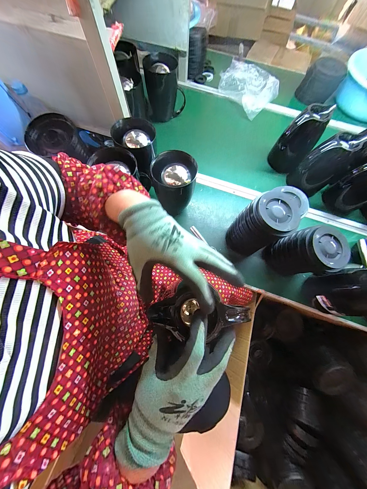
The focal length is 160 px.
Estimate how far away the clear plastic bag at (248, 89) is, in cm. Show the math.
Edge pixels: (233, 58), (275, 98)
Real span ≈ 27.7 cm
Span in pixels = √((275 − 233)² + (98 − 58)²) = 58 px
Depth = focal length × real span ÷ span in pixels = 160 × 27.7 ÷ 58 = 76.4 cm
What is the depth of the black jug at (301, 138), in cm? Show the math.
Edge pixels: (335, 104), (277, 173)
Real span ≈ 33.4 cm
Span in pixels = √((335 − 277)² + (173 − 104)²) = 90 px
Depth = focal length × real span ÷ span in pixels = 160 × 33.4 ÷ 90 = 59.4 cm
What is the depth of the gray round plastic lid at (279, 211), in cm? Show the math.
Edge pixels: (279, 191), (279, 231)
Real span ≈ 9.9 cm
Span in pixels = 231 − 191 = 40 px
Depth = focal length × real span ÷ span in pixels = 160 × 9.9 ÷ 40 = 39.6 cm
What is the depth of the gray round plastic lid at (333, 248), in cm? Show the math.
Edge pixels: (329, 227), (329, 271)
Real span ≈ 11.1 cm
Span in pixels = 271 − 227 = 44 px
Depth = focal length × real span ÷ span in pixels = 160 × 11.1 ÷ 44 = 40.4 cm
